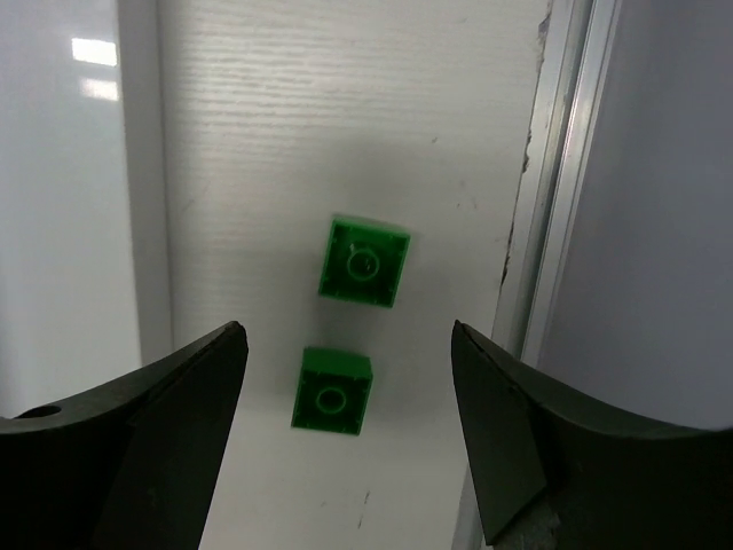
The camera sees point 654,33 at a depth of 19.7cm.
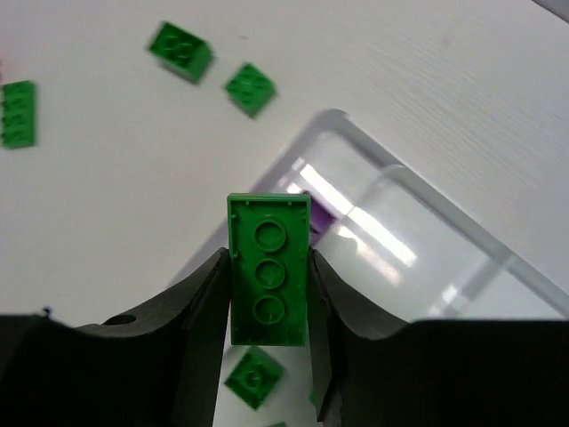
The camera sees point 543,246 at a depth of 25.7cm.
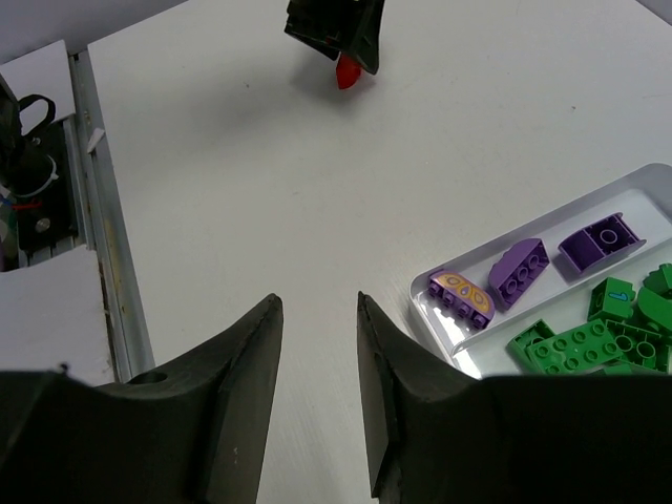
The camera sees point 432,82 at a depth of 51.2cm.
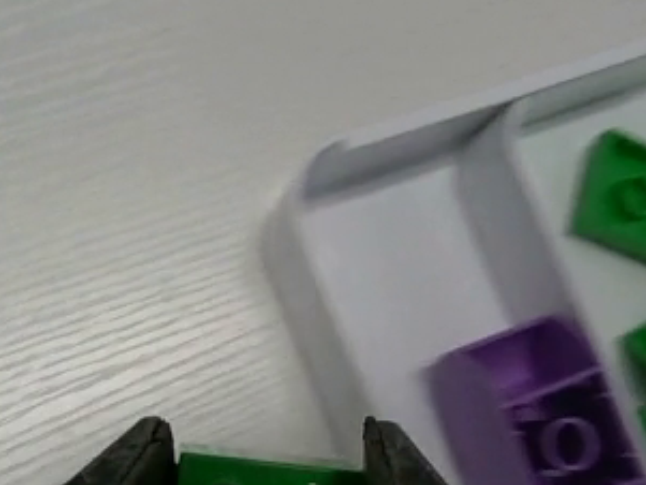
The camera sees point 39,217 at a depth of 23.1cm.
